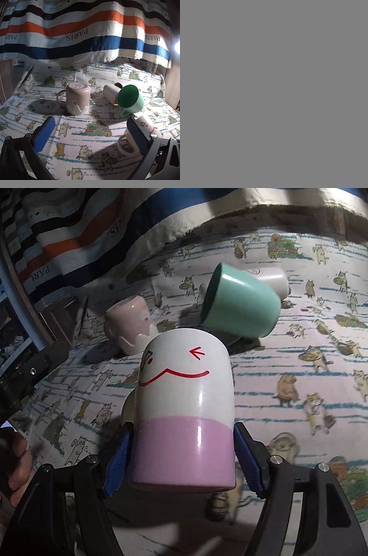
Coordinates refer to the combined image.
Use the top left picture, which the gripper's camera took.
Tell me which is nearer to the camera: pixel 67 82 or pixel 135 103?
pixel 135 103

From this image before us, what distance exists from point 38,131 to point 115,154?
0.179m

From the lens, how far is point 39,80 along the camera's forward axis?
0.428m

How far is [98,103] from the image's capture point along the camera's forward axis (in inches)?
14.08

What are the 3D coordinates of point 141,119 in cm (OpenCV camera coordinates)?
(11.3, 6.4, 15.2)

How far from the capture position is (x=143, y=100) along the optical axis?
10.19 inches

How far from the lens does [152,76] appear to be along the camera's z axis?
464 millimetres

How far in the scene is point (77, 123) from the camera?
0.242 metres

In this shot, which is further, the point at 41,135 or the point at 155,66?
the point at 155,66

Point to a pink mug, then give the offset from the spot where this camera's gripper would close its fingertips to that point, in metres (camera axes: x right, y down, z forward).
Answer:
(77, 99), offset (-0.036, -0.012, 0.120)

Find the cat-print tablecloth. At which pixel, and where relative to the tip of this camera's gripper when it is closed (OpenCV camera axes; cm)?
(77, 138), offset (-3.3, 8.5, 6.1)

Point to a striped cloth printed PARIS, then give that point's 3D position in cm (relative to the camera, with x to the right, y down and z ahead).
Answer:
(77,31), at (-6.3, -28.8, 34.6)

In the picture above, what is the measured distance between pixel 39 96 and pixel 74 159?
0.342 metres

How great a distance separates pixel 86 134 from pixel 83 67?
337 millimetres

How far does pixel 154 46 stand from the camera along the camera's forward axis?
0.355 metres

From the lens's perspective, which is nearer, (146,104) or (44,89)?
(146,104)

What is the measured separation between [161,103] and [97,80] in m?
0.453

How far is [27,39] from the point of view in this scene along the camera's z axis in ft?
0.915

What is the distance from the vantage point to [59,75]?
44.1 centimetres

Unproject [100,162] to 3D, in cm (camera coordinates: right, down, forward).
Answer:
(2.4, 15.7, 13.3)

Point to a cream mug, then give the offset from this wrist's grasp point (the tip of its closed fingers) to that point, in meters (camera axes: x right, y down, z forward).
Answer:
(111, 92), offset (0.089, -0.030, 0.223)

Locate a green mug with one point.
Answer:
(130, 100)
